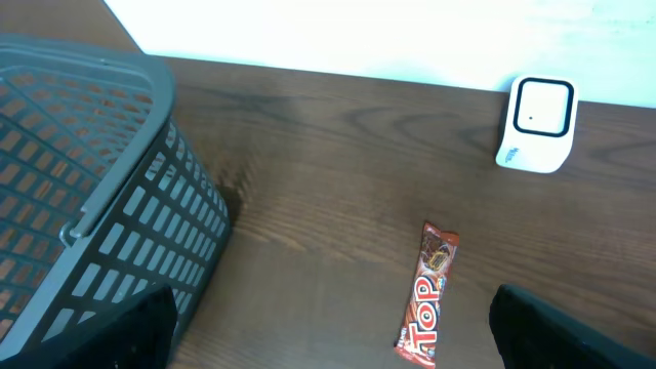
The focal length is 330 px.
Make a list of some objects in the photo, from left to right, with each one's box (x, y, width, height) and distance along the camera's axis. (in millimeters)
- gray plastic basket: [0, 35, 230, 325], 246 mm
- red snack bar: [395, 222, 64, 146], 411 mm
- white plastic device: [496, 76, 82, 97], 464 mm

